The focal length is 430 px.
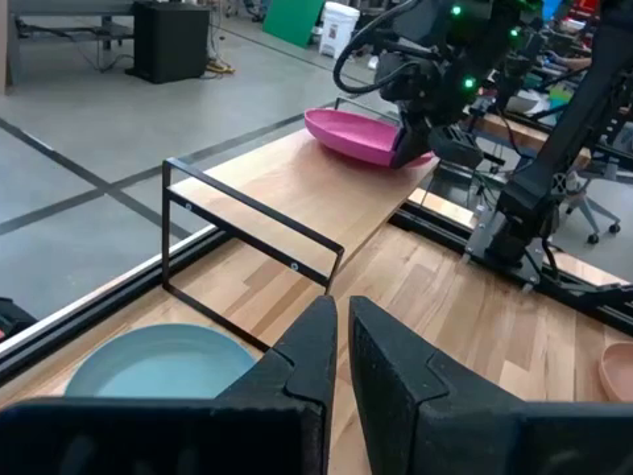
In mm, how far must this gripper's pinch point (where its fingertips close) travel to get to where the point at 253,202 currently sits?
295

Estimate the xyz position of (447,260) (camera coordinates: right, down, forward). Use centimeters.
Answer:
(22.3, 4.0, 73.4)

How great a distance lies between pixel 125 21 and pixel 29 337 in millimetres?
4158

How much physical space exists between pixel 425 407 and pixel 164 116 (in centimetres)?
337.4

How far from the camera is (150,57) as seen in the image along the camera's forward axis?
137.78 inches

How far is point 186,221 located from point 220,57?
3311 millimetres

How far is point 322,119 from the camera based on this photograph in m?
0.651

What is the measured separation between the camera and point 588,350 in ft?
2.043

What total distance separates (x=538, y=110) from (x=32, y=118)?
9.359ft

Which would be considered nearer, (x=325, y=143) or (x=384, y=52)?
(x=384, y=52)

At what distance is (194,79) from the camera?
3912 millimetres

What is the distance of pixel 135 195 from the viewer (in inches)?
86.80

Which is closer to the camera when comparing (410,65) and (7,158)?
(410,65)

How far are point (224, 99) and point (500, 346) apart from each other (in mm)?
3523

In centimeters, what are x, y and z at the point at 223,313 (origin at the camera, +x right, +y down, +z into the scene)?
(-11.3, 9.2, 51.6)

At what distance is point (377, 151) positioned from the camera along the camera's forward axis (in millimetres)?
548

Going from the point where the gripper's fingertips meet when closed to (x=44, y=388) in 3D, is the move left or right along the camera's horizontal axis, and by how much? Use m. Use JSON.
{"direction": "left", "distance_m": 0.260}

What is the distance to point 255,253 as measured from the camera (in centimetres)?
62.3

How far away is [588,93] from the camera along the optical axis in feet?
1.896

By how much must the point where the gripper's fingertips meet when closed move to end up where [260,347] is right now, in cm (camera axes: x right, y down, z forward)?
(-7.2, 10.5, 37.5)

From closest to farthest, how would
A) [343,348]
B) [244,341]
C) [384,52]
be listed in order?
[343,348], [384,52], [244,341]

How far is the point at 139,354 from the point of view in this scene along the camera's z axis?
43.2 centimetres

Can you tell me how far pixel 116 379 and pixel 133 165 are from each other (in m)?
2.287

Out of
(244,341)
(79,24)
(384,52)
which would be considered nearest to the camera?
(384,52)

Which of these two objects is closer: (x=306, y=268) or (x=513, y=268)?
(x=306, y=268)

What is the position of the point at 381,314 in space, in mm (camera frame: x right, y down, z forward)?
(14, 17, 93)

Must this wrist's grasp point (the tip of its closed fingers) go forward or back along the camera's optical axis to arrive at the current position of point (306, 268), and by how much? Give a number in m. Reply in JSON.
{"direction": "forward", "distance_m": 0.279}
